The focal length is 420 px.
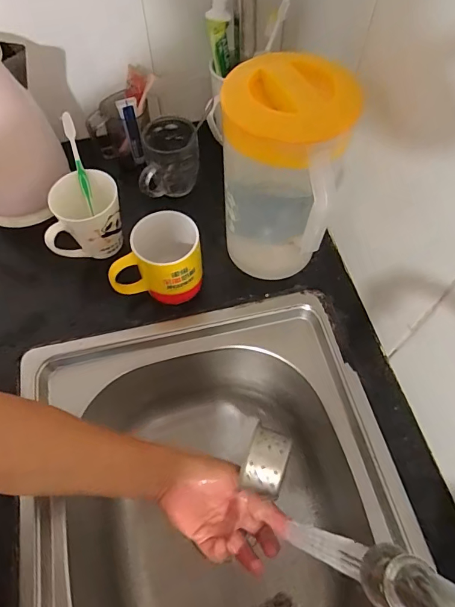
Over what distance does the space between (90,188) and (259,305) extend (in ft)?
0.863

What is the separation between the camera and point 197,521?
1.391ft

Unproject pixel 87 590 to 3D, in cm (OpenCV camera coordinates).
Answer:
(-16.7, 34.1, 49.3)

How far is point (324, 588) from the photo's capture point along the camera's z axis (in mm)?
537

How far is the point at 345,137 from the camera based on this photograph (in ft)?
1.241

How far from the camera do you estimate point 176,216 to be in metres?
0.509

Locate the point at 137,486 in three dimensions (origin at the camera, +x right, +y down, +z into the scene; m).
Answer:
(-0.087, 0.177, 0.402)

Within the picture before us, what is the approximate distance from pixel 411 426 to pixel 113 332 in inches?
14.35

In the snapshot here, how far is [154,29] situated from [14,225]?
431 mm

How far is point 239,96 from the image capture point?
15.43 inches

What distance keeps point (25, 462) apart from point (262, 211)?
15.47 inches

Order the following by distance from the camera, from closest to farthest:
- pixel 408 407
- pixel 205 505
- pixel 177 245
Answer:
pixel 205 505, pixel 408 407, pixel 177 245

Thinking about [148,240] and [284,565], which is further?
[284,565]

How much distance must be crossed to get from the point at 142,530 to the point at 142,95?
634 mm

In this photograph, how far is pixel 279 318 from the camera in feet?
1.785

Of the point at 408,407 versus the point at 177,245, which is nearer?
the point at 408,407

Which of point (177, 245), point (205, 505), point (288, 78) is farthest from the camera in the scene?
point (177, 245)

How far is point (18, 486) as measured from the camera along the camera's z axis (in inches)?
13.78

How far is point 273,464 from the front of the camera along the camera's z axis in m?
0.404

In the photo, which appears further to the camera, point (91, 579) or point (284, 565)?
point (284, 565)

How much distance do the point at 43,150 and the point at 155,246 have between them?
0.195 m

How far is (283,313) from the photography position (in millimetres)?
543

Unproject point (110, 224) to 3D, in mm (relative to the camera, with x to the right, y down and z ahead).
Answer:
(-149, -100, 526)
